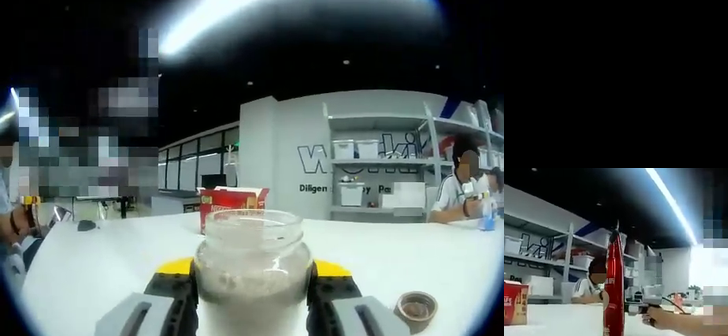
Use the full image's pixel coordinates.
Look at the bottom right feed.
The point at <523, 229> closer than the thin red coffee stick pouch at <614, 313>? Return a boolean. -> false
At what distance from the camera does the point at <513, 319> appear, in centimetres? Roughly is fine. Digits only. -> 53
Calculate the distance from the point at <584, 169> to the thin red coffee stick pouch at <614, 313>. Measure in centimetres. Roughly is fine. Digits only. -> 280
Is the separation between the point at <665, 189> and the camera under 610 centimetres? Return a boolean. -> true
